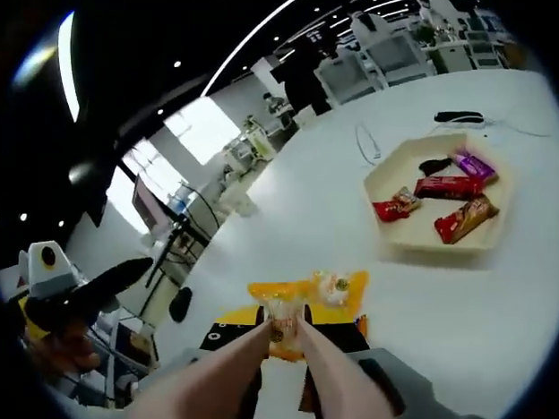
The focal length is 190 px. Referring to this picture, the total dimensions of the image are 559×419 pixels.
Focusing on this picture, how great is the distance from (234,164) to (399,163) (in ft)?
14.899

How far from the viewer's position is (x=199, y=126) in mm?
4435

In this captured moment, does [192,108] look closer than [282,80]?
No

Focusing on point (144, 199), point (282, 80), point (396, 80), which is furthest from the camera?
point (282, 80)

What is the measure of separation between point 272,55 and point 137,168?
5092mm

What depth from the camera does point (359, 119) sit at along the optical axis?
516 millimetres

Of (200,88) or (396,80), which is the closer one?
(396,80)

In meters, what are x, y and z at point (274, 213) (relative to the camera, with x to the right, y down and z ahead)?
(-0.011, 0.009, 0.422)

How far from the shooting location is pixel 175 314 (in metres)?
0.352

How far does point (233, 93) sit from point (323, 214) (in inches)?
237.64

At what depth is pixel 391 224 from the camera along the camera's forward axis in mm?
194

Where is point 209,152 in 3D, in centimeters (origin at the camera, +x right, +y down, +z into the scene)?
(-185.3, -151.1, 460.8)

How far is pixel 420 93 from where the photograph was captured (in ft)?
1.274

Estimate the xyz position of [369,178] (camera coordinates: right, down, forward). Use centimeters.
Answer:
(12.6, -4.4, 24.3)

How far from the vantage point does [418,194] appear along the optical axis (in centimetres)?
18.9

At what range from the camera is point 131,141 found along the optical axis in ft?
10.833

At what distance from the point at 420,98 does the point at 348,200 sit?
439 mm

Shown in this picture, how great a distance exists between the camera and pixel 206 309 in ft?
1.072

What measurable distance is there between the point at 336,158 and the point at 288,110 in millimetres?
3288

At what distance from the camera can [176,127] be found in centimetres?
406.3

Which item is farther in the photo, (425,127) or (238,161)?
(238,161)

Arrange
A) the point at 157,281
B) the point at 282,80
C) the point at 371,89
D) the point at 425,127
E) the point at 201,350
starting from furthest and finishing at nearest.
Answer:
the point at 157,281
the point at 282,80
the point at 371,89
the point at 425,127
the point at 201,350

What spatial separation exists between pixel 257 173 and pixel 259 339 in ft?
12.818
